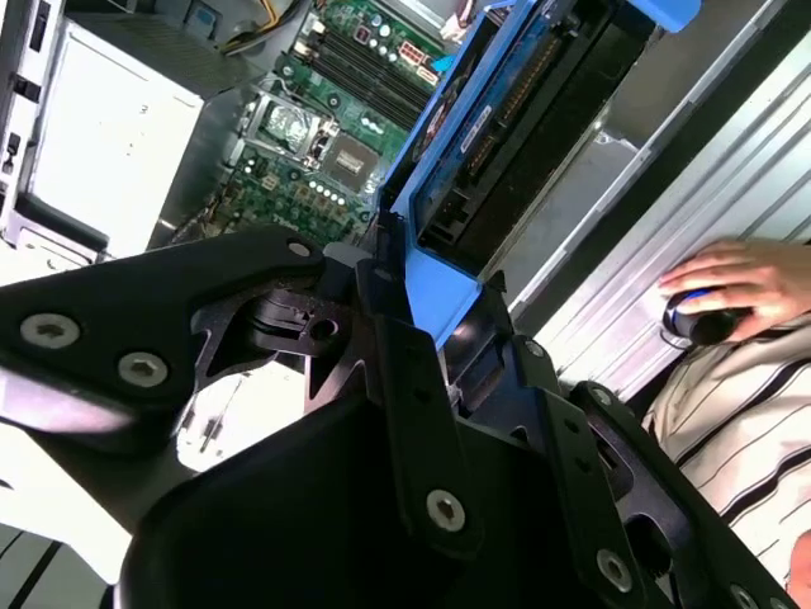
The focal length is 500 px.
(1) The square silver processor chip — how wide is it in reality?
A) 2.8 centimeters
B) 4.3 centimeters
Solution: B) 4.3 centimeters
(2) Please tell me the depth of the square silver processor chip as seen from the camera.
A) 66.4 centimeters
B) 44.1 centimeters
C) 100.2 centimeters
D) 151.1 centimeters
Solution: B) 44.1 centimeters
